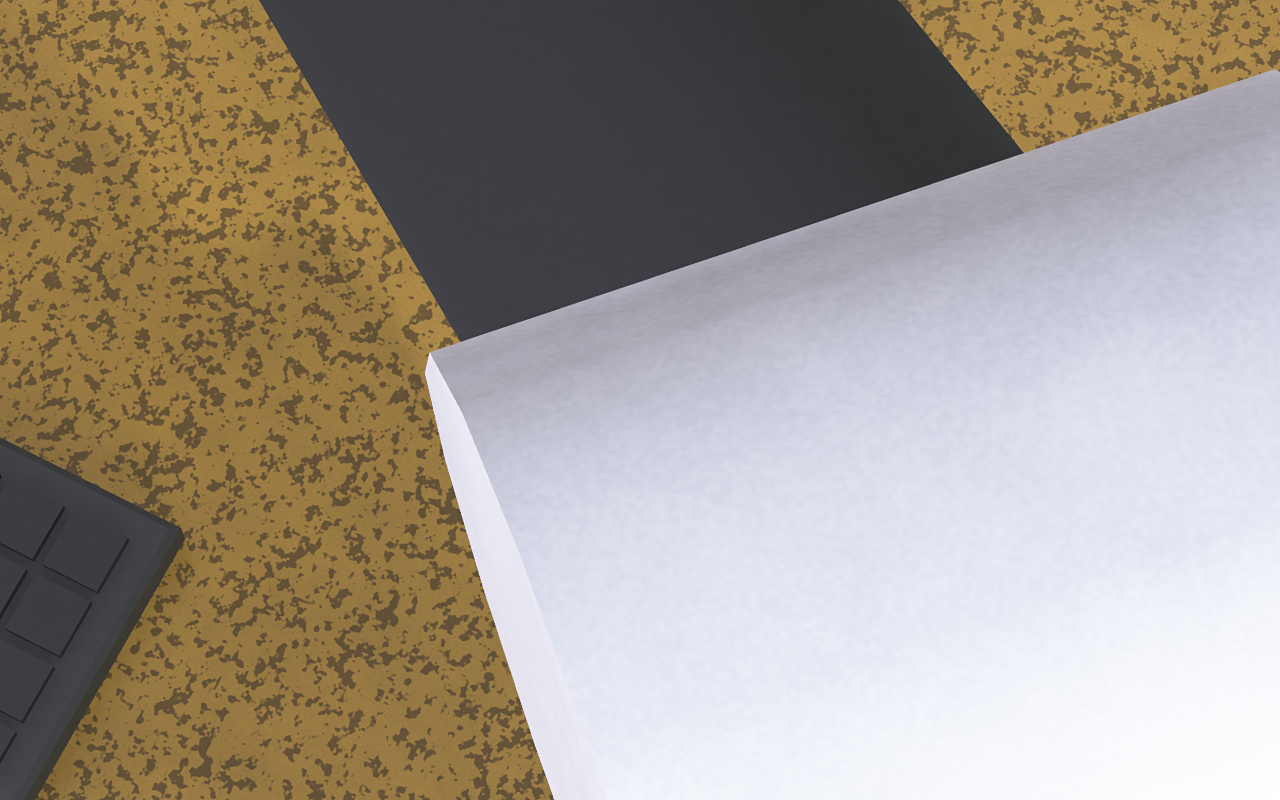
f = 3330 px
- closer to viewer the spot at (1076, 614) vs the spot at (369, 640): spot at (1076, 614)
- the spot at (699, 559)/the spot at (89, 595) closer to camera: spot at (699, 559)
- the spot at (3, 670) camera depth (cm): 84.3
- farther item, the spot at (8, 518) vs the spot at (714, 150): spot at (8, 518)
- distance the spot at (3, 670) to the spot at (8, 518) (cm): 4.0
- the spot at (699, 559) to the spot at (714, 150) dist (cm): 5.5
